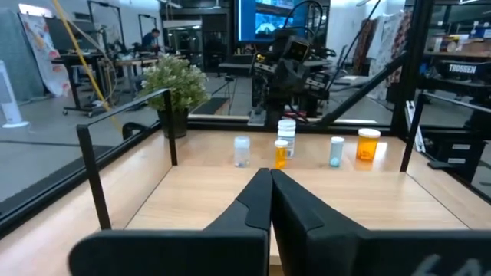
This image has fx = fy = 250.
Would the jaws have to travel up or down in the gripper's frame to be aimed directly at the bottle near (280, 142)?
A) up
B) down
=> B
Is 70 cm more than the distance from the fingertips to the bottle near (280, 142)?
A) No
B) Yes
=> B
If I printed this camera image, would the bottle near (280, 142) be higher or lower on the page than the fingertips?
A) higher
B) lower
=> A
